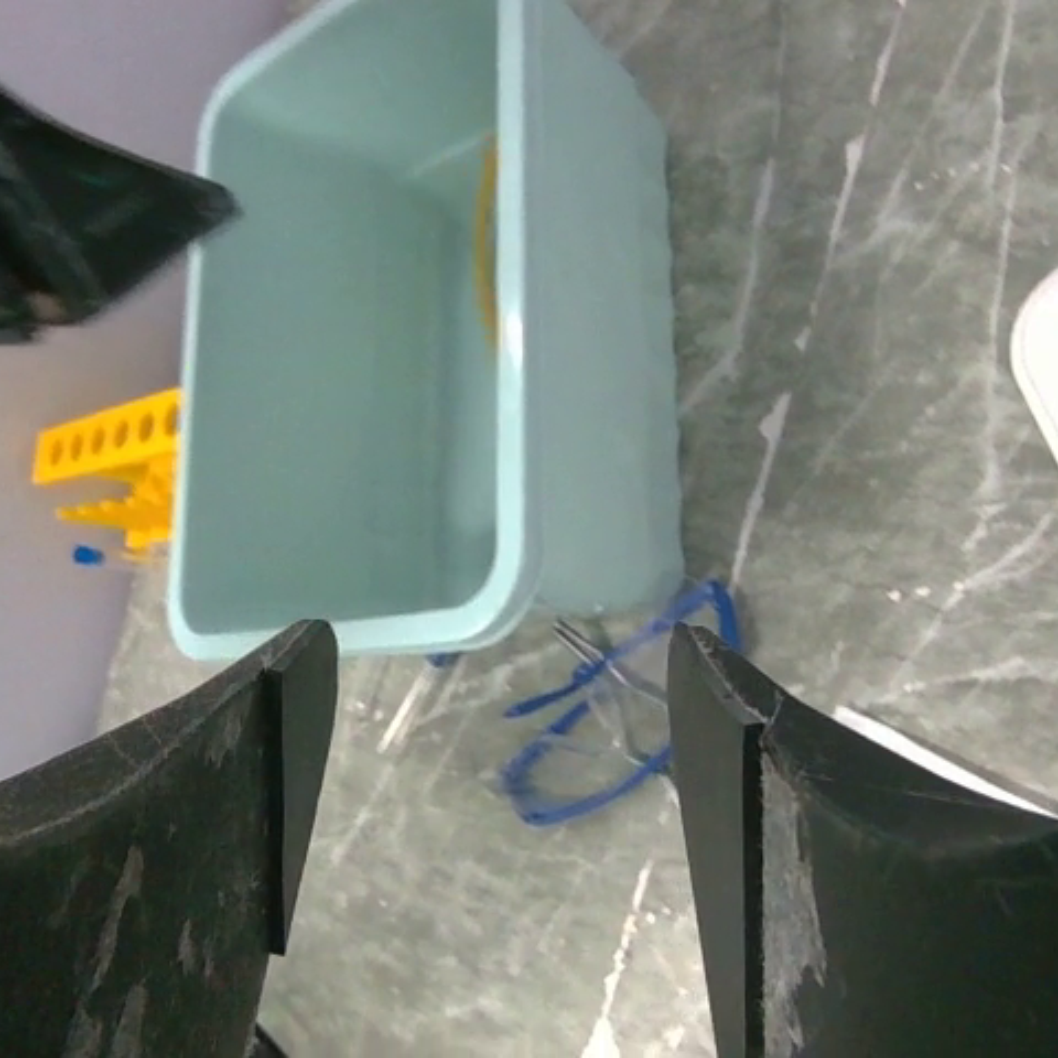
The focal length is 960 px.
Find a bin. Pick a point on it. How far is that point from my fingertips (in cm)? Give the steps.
Where the fingertips would meet: pixel (500, 645), depth ≈ 14.9 cm
Bin: pixel (426, 479), depth ≈ 54.0 cm
Forward = object depth − fingertip depth = 54.0 − 14.9 = 39.1 cm
Right of the fingertips ≈ -5.7 cm
Down from the fingertips ≈ -4.4 cm
Total distance = √(forward² + right² + down²) = √(39.1² + (-5.7)² + (-4.4)²) = 39.8 cm
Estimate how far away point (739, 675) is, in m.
0.12
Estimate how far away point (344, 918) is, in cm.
54.2
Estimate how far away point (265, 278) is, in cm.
48.5
